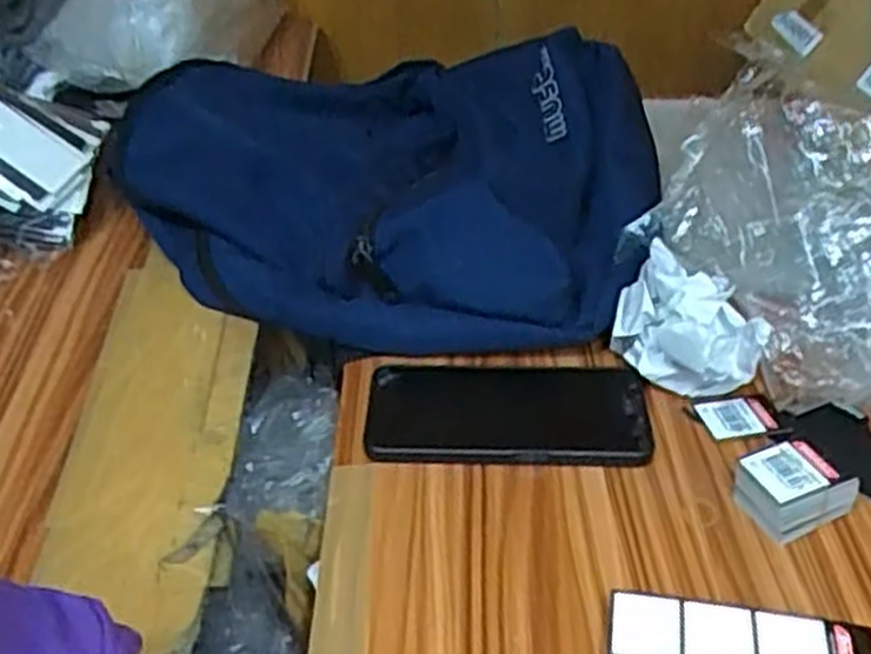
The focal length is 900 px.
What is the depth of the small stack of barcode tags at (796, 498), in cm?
49.4
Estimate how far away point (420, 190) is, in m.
0.641
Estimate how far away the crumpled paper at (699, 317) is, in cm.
56.0
